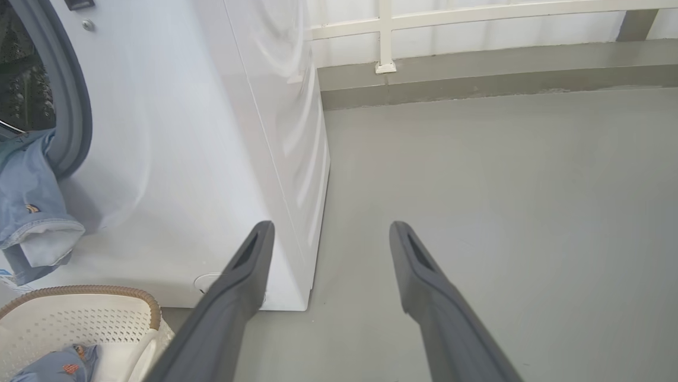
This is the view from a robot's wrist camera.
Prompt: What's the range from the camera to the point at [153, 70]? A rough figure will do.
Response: roughly 20 cm

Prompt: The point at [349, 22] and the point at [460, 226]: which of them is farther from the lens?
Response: the point at [349, 22]

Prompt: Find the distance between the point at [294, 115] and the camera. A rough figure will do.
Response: roughly 40 cm

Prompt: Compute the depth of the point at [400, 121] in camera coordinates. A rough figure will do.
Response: roughly 87 cm

